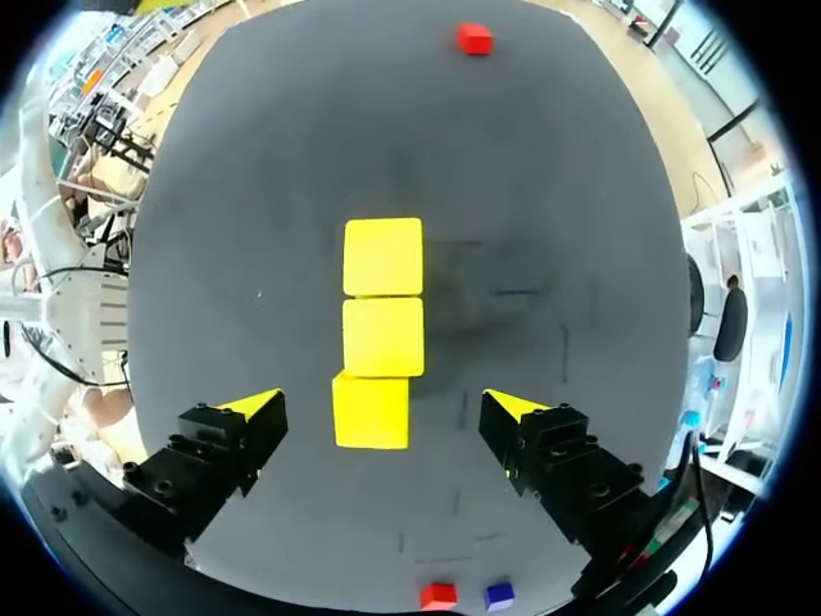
Input: To grasp the yellow cube seen at (382, 247), what opening width is needed?
Output: 3.0 cm
